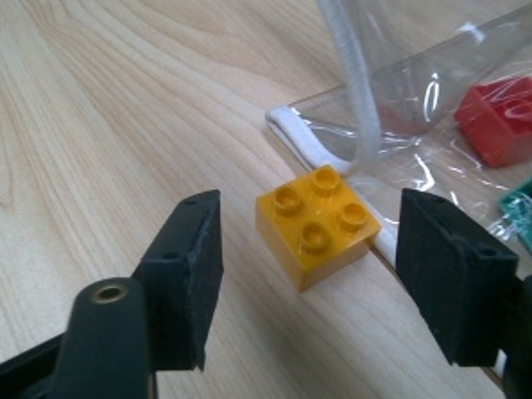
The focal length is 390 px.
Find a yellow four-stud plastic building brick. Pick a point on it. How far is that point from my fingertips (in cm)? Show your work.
Where the fingertips would meet: pixel (309, 214), depth ≈ 11.2 cm
Yellow four-stud plastic building brick: pixel (317, 226), depth ≈ 12.7 cm
Forward = object depth - fingertip depth = 12.7 - 11.2 = 1.5 cm
Right of the fingertips ≈ 0.4 cm
Down from the fingertips ≈ 0.5 cm
Straight-line distance = sqrt(forward^2 + right^2 + down^2) = sqrt(1.5^2 + 0.4^2 + 0.5^2) = 1.6 cm
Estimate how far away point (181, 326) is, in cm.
7.0
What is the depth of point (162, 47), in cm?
20.7
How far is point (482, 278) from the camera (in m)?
0.069
